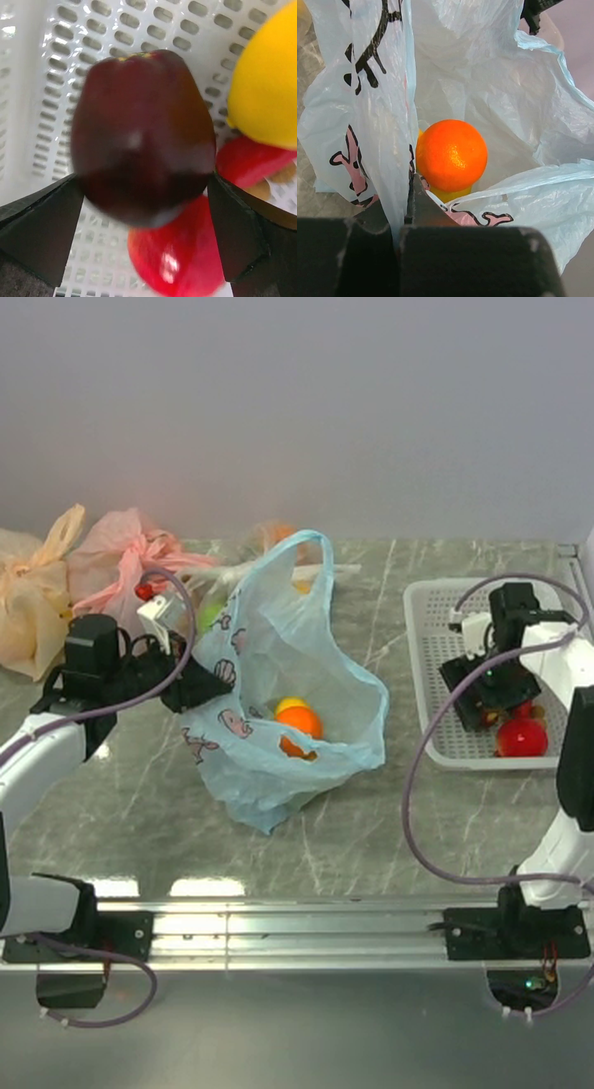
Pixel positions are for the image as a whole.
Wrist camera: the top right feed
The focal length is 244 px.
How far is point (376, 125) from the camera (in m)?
0.082
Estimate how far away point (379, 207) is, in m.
0.094
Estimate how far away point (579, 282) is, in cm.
46.4
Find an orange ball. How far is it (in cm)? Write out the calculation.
Pixel: (451, 153)
Opposite edges: (431, 125), (472, 186)
Apparent span = sqrt((472 - 431)^2 + (186 - 125)^2) = 73 px
Actual span ≈ 7.5 cm
Distance from the camera = focal length * actual span / apparent span = 244 * 7.5 / 73 = 25.1 cm
